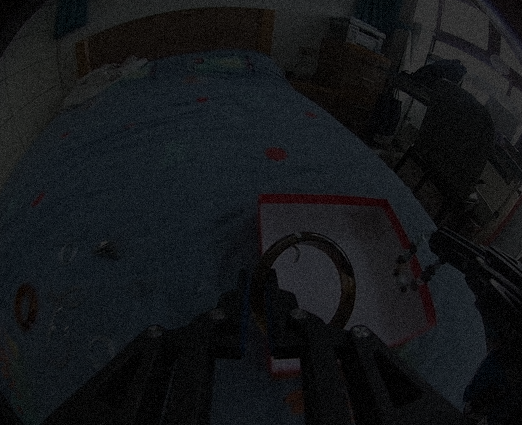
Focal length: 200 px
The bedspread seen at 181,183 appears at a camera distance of 308 millimeters.
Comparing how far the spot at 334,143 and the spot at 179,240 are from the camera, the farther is the spot at 334,143.
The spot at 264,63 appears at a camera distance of 1003 millimeters.
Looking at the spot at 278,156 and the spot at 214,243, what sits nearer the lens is the spot at 214,243.
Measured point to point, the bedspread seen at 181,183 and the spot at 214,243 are 129 millimeters apart.
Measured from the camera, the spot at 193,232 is 250 millimeters away.
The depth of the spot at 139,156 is 351 millimeters.
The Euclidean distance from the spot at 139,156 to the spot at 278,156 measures 283 millimeters.
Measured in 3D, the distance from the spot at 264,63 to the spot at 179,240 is 1221 millimeters.
